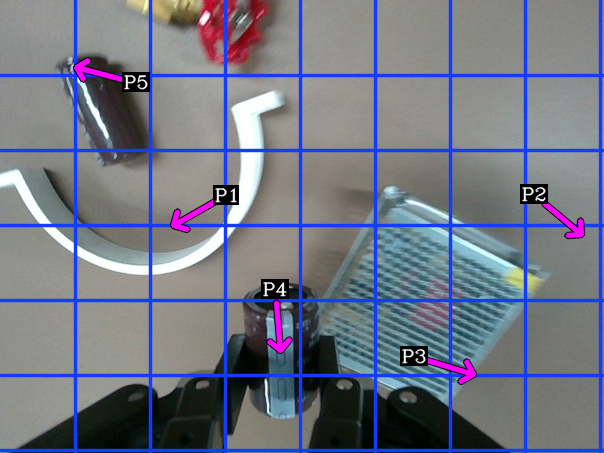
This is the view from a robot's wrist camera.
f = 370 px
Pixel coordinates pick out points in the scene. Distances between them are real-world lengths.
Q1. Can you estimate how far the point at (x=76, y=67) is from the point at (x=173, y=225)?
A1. about 111 mm

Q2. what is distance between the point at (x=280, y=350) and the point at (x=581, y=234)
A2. about 225 mm

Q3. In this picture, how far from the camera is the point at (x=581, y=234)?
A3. about 243 mm

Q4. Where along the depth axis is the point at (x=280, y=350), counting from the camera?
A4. about 141 mm

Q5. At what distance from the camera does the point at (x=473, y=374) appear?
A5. about 281 mm

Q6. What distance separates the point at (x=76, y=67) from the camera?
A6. about 209 mm

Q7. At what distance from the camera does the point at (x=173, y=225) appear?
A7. about 261 mm

